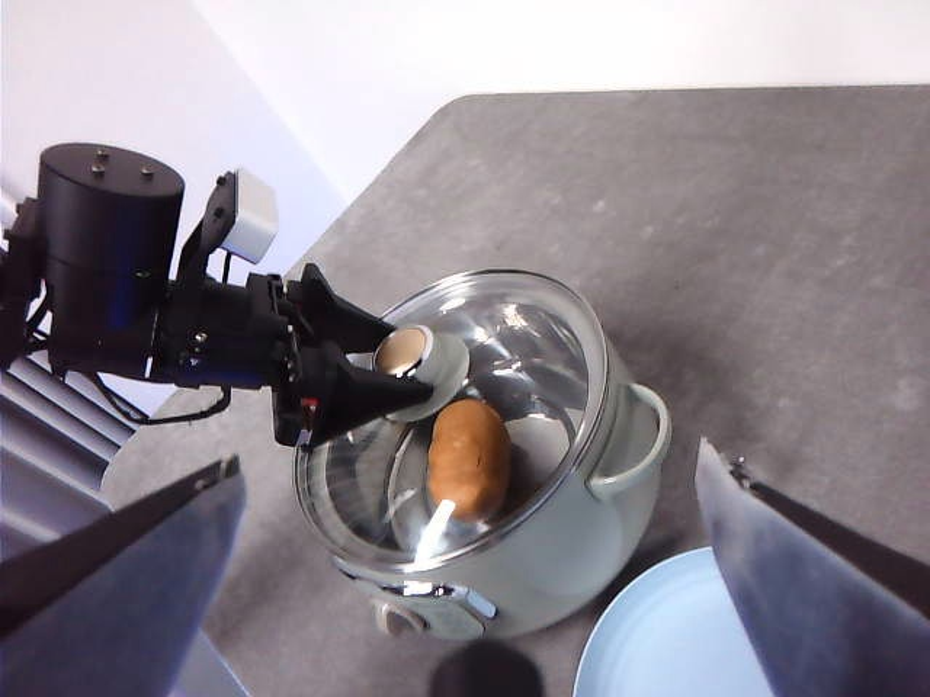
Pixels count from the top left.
Question: What distance along the pointing axis separates the jaws from the potato at (470,449) in inches?
Answer: 10.9 inches

Question: What advance is still needed to bring the fingertips level with the lid at (531,334) in inches?
Answer: 13.8 inches

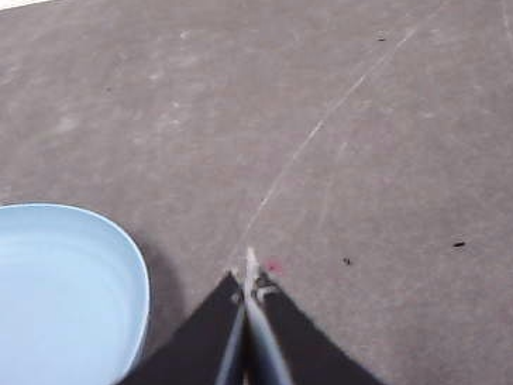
Question: What distance along the pointing axis separates the jaws from the light-blue plate at (16,305) in inches?
Answer: 6.2 inches

